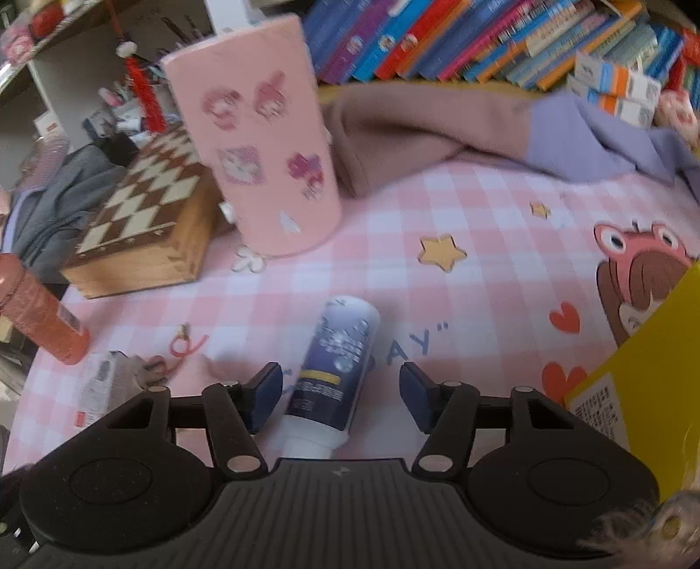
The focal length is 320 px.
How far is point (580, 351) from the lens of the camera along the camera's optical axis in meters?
0.162

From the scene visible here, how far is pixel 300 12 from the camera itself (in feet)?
0.970

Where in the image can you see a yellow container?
(647, 385)

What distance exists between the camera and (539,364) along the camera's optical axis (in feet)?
0.539

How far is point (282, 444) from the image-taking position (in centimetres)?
16.2

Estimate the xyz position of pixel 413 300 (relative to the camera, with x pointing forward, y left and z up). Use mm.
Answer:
(205, -48, -6)

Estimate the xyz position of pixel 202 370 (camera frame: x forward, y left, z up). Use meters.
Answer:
(0.164, 0.074, -0.043)

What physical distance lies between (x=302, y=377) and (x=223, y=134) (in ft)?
0.461

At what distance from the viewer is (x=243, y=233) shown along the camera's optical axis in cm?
23.8

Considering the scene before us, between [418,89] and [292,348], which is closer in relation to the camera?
[292,348]

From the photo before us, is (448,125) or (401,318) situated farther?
(448,125)

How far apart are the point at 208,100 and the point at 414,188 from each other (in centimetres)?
18.8

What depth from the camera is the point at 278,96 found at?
0.508ft

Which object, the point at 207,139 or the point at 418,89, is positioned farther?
the point at 418,89

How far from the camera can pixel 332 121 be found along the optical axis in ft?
0.941

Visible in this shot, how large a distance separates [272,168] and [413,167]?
147 millimetres

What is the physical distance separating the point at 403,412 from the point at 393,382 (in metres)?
0.019

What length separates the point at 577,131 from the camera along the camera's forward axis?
23.9 cm
